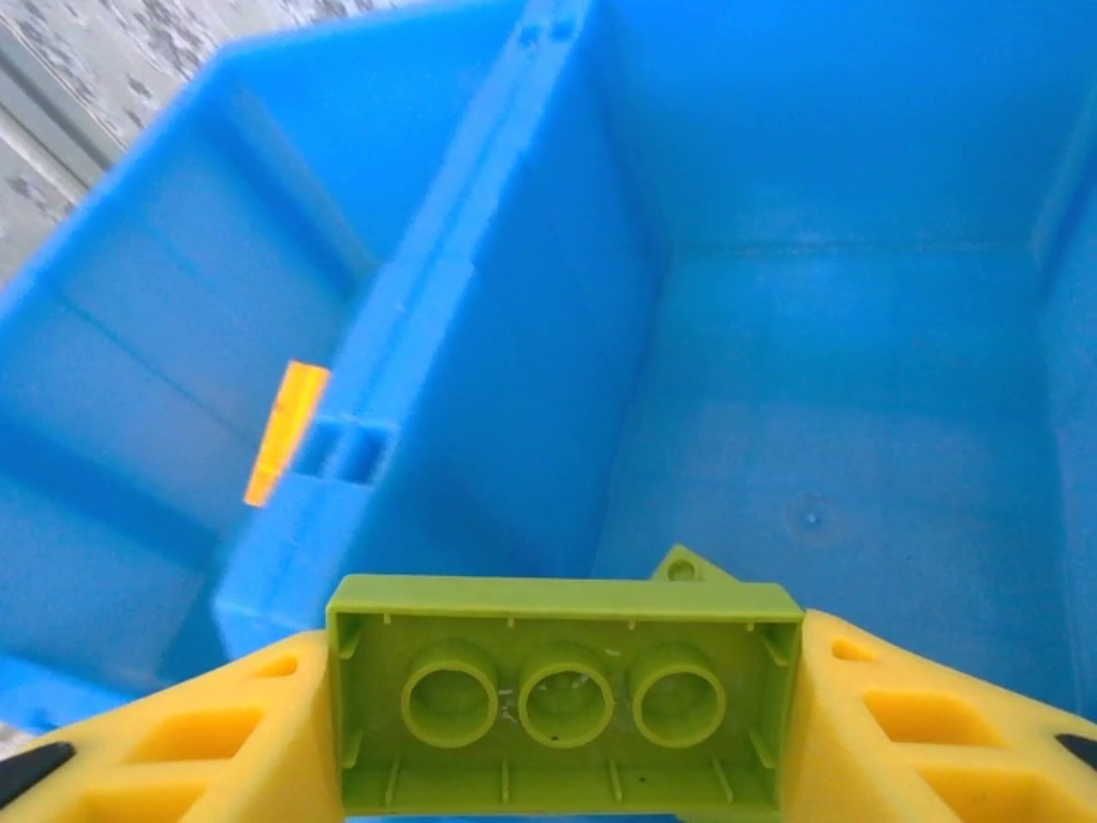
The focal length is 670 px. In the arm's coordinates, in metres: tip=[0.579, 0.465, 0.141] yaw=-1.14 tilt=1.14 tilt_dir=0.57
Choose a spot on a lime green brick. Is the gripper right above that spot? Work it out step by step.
Lime green brick: pixel (492, 695)
Spot straight below the gripper: (558, 665)
Offset right in the picture ≈ -0.006 m
Offset up in the picture ≈ -0.006 m
Picture right, in the arm's axes = (cos(yaw), sin(yaw)) = (cos(-1.14), sin(-1.14)) = (0.418, -0.909)
Picture up, in the arm's axes = (-sin(yaw), cos(yaw)) = (0.909, 0.418)
Move = offset right · picture right + offset up · picture up = -0.006 · (0.418, -0.909) + (-0.006) · (0.909, 0.418) = (-0.008, 0.003) m
New position = tip + move = (0.579, 0.465) + (-0.008, 0.003) = (0.571, 0.468) m
Distance to move = √((-0.008)² + 0.003²) = 0.009 m
Lined up (within 0.02 m)? 0.009 < 0.02, so yes
